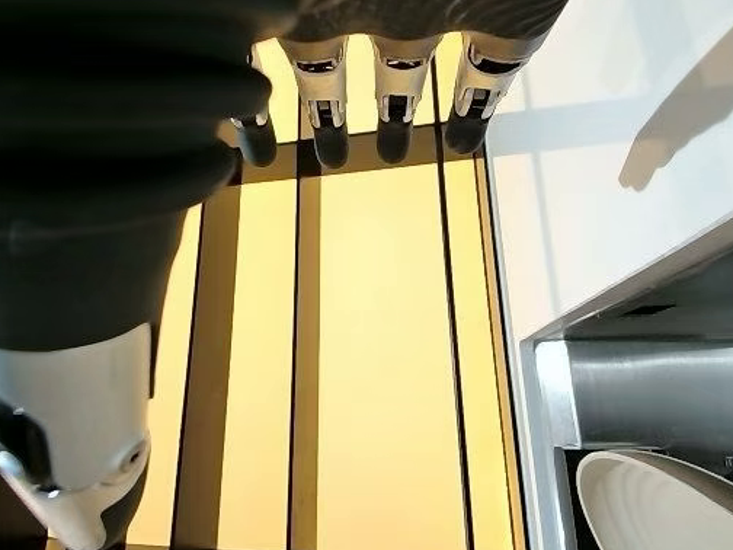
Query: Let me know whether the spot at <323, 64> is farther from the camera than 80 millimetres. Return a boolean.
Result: True
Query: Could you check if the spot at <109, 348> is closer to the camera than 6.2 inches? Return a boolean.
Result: True
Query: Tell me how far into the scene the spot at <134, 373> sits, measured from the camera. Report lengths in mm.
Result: 72 millimetres.
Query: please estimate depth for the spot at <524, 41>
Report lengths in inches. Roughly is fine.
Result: 4 inches.
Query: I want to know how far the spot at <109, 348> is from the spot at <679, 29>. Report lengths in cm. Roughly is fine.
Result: 18 centimetres.
